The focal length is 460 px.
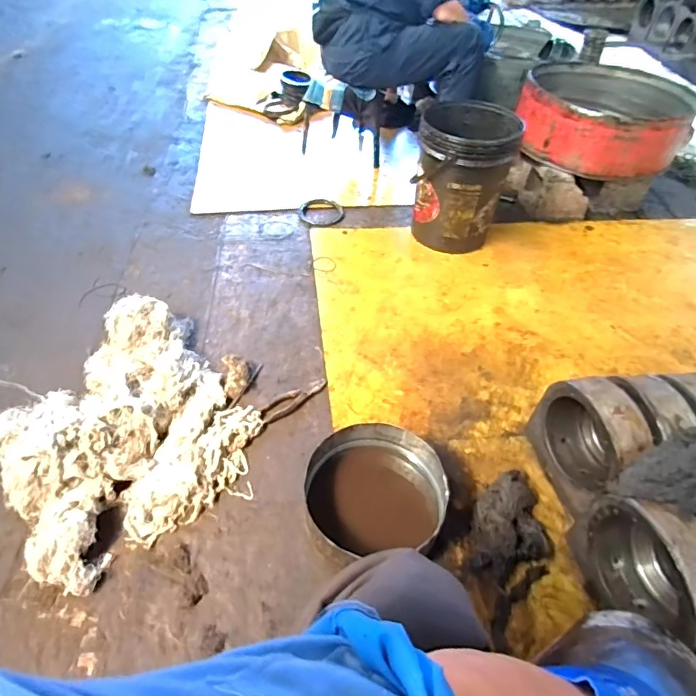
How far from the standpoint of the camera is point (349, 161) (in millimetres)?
2270

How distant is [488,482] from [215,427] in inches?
24.20

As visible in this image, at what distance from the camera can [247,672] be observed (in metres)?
0.218

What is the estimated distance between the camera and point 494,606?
0.831m

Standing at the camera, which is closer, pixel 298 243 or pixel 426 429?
pixel 426 429

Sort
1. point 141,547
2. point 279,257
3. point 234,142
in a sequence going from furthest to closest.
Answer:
point 234,142
point 279,257
point 141,547

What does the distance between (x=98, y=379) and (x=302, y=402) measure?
0.496m

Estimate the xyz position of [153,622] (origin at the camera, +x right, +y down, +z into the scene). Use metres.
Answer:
(-0.334, 0.472, 0.798)

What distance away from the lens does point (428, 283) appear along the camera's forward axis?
4.929 feet

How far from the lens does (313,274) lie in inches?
58.63

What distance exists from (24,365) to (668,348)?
176.7cm

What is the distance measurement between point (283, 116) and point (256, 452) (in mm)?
1971

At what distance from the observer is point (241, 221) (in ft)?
5.653

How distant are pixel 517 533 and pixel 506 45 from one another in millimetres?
2314

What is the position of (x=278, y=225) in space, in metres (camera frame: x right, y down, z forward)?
(-0.256, -0.451, 1.706)

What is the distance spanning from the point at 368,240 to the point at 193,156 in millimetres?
1003

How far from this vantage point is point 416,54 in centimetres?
174.9

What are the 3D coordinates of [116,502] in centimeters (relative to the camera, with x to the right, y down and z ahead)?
(-47.0, 31.4, 94.2)

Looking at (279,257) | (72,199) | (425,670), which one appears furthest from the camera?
(72,199)

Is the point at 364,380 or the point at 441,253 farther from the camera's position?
the point at 441,253

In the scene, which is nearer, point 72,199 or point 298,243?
point 298,243

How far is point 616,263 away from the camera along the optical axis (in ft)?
5.379

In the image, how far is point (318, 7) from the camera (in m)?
1.726
